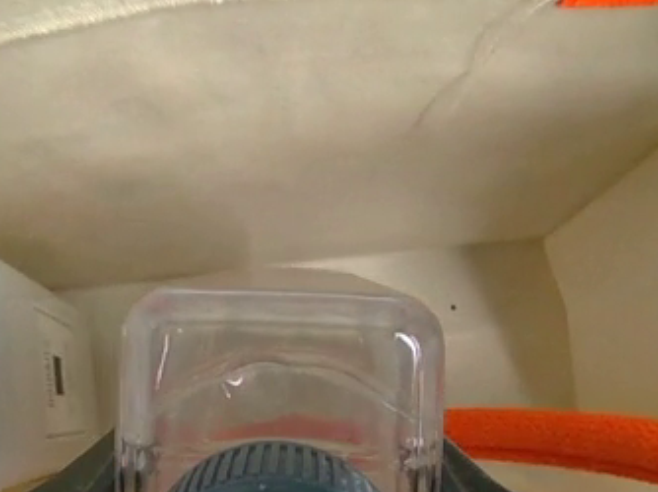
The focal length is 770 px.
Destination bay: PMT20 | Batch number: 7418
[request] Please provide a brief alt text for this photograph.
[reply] Clear plastic object above a cream fabric interior
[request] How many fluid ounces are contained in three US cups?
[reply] Three US cups contain 24 US fluid ounces.
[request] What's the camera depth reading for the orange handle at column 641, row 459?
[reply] ~168 millimeters.
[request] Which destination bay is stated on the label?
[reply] PMT20
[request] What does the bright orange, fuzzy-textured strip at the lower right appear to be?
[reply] A strap or handle
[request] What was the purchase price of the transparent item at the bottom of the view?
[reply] The photo cannot show its price
